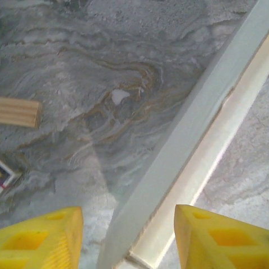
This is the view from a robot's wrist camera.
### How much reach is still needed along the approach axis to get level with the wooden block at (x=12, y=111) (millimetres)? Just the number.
163

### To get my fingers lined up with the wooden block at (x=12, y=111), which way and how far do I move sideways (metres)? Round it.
left: 0.13

